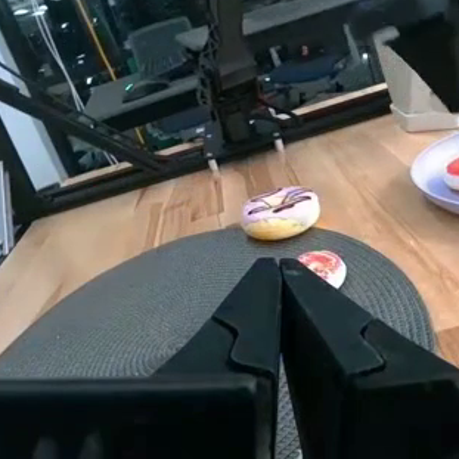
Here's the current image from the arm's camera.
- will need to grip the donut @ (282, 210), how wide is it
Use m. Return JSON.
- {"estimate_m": 0.079}
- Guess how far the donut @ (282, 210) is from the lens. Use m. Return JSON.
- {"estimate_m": 0.473}
